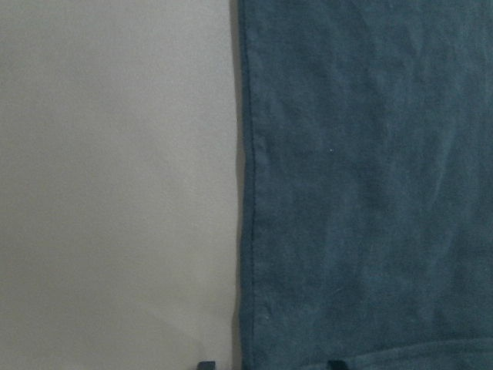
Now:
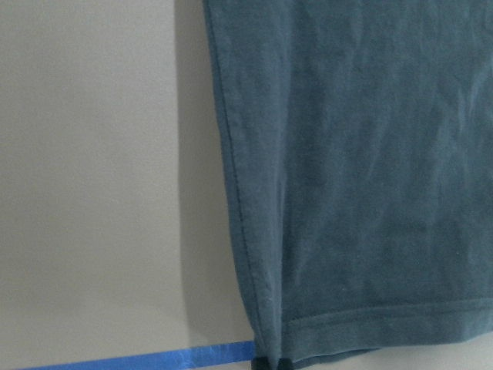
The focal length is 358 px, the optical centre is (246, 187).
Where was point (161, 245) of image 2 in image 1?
[217, 277]
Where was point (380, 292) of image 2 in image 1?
[452, 323]
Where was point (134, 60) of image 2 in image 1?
[187, 80]
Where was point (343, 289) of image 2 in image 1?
[413, 321]
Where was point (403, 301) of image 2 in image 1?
[477, 333]
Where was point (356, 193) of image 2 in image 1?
[422, 215]
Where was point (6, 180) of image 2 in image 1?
[57, 212]
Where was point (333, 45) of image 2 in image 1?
[392, 55]
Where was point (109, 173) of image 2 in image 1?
[163, 200]
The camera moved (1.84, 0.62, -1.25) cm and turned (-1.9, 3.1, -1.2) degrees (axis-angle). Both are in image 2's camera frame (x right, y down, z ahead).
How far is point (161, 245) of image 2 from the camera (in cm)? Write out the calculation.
Same point in image 1: (217, 277)
Lens distortion: small
With the camera's turn undone = (217, 277) rotated by (1.9, -3.1, 1.2) degrees = (196, 264)
Parallax in x = 196 - 161 = 35 px
Pixels from centre = 196 - 246 = -50 px
Depth = (focal length × move right - pixels from centre × move ahead) / parallax = (358 × 1.84 - (-50) × (-1.25)) / 35 = (658.72 - 62.5) / 35 = 596.22 / 35 = 17.0 cm
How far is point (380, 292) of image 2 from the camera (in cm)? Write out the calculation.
Same point in image 1: (452, 323)
Lens distortion: small
With the camera's turn undone = (452, 323) rotated by (1.9, -3.1, 1.2) degrees = (422, 310)
Parallax in x = 422 - 380 = 42 px
Pixels from centre = 422 - 246 = 176 px
Depth = (focal length × move right - pixels from centre × move ahead) / parallax = (358 × 1.84 - 176 × (-1.25)) / 42 = (658.72 - (-220)) / 42 = 878.72 / 42 = 20.9 cm
